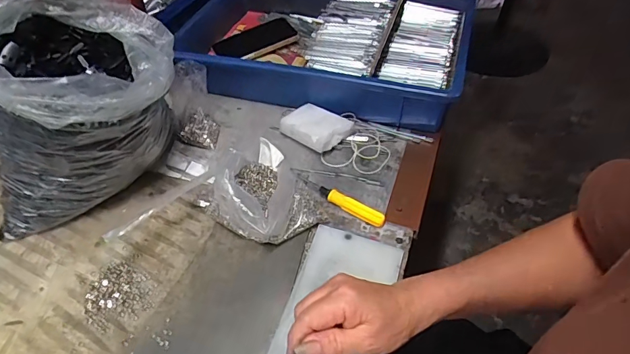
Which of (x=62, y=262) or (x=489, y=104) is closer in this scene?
(x=62, y=262)

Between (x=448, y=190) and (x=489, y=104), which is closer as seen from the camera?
(x=448, y=190)

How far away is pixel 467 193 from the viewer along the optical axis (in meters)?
1.25

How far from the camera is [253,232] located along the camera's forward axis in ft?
1.40

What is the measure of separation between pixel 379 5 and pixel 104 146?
0.49 metres

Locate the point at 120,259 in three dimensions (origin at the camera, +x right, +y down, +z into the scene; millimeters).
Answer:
(-212, 90, 435)

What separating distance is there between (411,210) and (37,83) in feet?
1.25

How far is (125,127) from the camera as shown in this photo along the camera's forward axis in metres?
0.38

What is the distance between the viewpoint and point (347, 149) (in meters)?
0.54

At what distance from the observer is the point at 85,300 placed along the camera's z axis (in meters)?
0.40

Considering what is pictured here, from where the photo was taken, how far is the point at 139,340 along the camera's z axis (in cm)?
38.0

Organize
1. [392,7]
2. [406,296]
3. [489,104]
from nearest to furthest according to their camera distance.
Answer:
[406,296]
[392,7]
[489,104]

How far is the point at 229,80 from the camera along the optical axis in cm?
58.9

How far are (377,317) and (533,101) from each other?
1.27m

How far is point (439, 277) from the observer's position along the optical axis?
0.37 m

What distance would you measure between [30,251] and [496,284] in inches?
18.78

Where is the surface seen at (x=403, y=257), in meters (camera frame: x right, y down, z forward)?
(0.089, 0.082, 0.431)

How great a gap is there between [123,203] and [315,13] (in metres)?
0.48

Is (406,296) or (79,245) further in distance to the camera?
(79,245)

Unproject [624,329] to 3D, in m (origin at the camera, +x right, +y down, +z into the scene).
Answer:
(0.170, 0.084, 0.245)

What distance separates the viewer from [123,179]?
0.45 metres

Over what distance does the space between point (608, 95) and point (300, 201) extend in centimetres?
137.9

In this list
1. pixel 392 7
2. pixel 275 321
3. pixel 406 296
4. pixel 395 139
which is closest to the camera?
pixel 406 296
